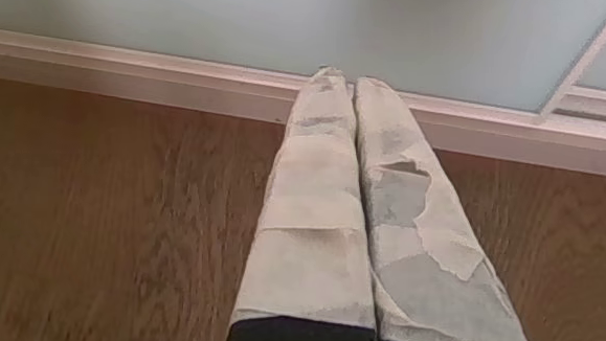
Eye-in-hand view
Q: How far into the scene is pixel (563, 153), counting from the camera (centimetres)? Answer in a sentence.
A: The camera is separated from pixel (563, 153) by 78.5 cm.
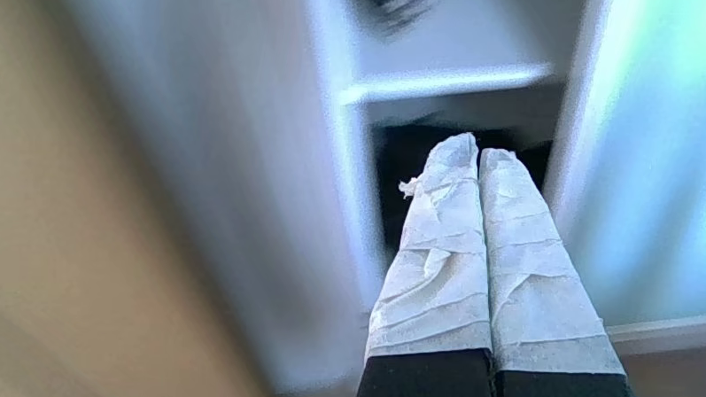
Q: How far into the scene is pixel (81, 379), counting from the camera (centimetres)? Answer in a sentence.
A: The camera is separated from pixel (81, 379) by 51.0 cm.
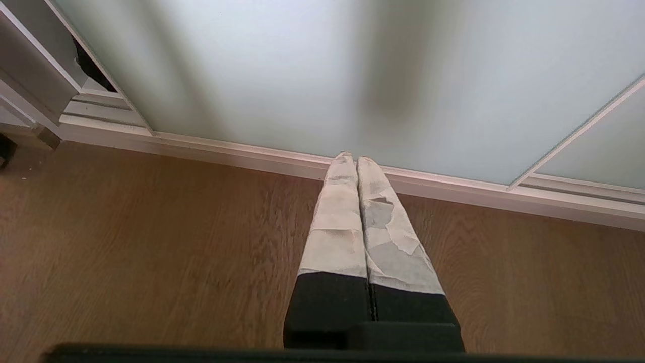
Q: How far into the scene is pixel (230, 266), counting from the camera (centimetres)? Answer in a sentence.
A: The camera is separated from pixel (230, 266) by 71.0 cm.
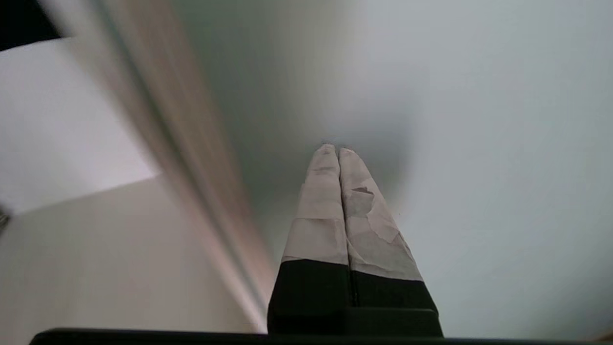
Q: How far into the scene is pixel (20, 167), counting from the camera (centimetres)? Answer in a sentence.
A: The camera is separated from pixel (20, 167) by 66.8 cm.
